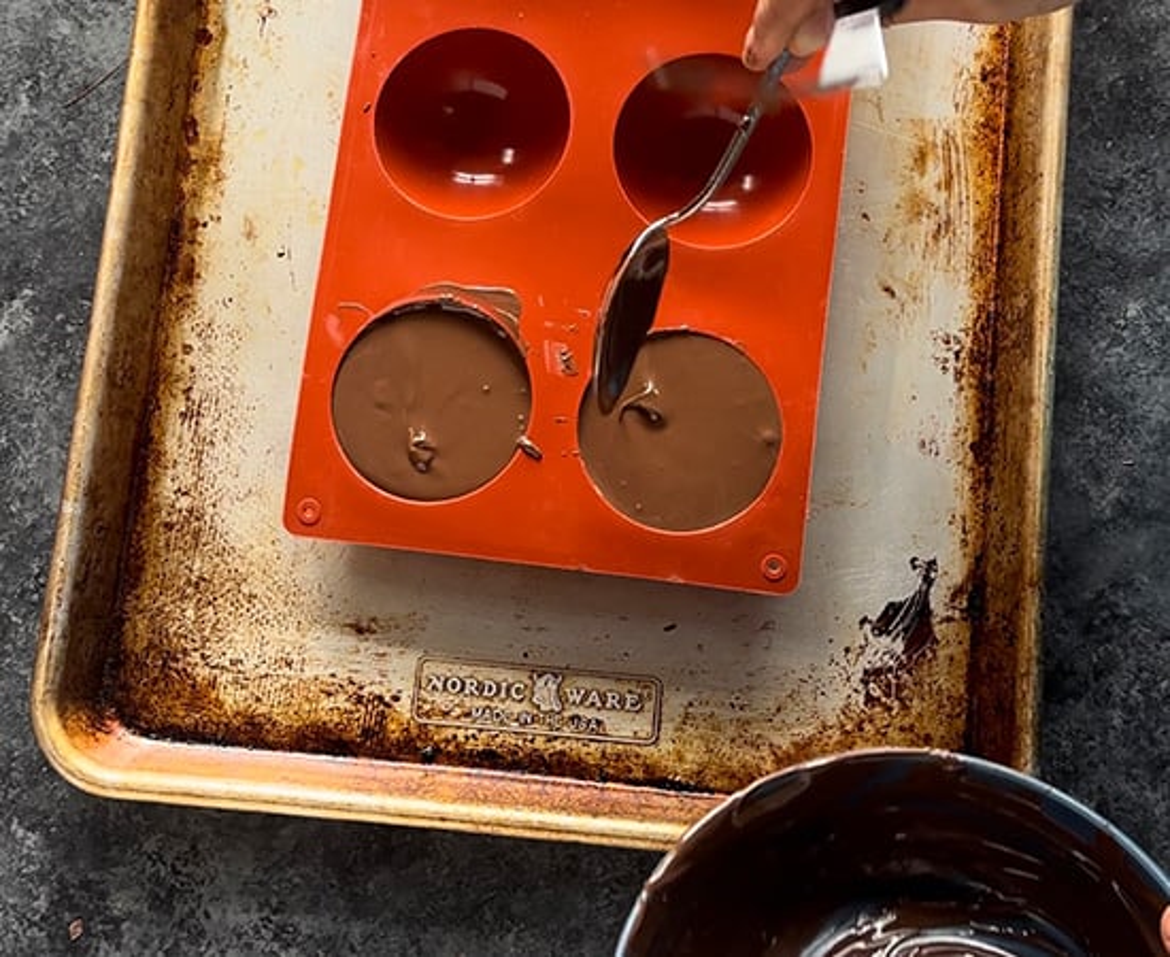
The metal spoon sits 70.3cm from the camera.
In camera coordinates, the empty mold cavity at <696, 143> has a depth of 73.8cm.
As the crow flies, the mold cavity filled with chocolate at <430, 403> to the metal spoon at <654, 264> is 8.6cm.
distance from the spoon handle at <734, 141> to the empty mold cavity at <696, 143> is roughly 4.0cm
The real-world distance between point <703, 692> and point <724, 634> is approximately 2.1cm.
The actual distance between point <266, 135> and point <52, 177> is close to 9.8cm.
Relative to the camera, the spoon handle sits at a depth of 70.0cm.
